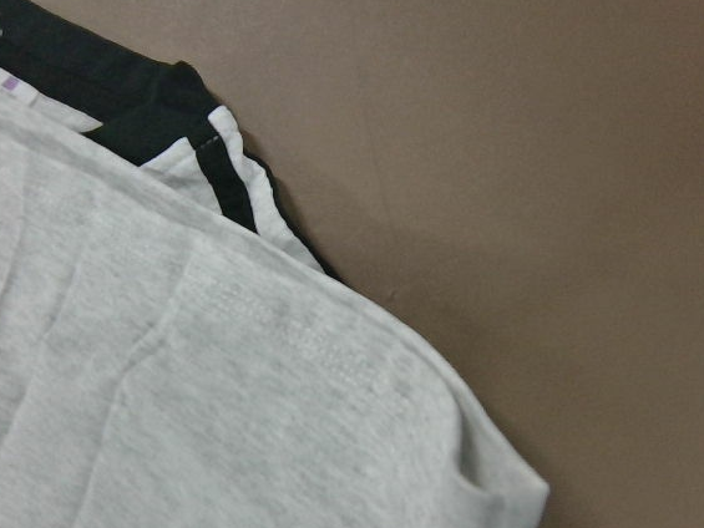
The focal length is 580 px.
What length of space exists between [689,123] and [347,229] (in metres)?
0.114

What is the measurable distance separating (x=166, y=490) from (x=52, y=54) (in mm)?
167

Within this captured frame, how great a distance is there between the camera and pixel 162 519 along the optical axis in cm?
19.9

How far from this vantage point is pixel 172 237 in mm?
204

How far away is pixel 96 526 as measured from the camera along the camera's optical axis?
8.05 inches

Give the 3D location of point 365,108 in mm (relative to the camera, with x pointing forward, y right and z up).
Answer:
(198, 5, 53)

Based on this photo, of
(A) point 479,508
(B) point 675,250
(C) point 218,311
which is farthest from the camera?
(C) point 218,311

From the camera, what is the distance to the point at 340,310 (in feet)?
0.609

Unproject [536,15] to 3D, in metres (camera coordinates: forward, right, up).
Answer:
(0.189, 0.060, 0.081)

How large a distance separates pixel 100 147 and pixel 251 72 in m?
0.061

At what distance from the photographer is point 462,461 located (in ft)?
0.531

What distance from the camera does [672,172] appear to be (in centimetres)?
17.9

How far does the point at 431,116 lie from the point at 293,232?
0.061m

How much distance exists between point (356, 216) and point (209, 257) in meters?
0.053

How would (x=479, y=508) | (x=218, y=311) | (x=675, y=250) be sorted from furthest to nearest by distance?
1. (x=218, y=311)
2. (x=675, y=250)
3. (x=479, y=508)

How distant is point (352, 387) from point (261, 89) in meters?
0.109

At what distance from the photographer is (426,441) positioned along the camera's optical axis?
0.167m

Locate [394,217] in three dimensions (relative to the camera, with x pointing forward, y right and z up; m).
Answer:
(0.194, 0.014, 0.016)

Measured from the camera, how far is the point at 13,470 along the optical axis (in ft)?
0.700

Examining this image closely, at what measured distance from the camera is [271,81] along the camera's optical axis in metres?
0.205

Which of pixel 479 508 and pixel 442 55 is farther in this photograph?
pixel 442 55

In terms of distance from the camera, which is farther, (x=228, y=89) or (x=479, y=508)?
(x=228, y=89)
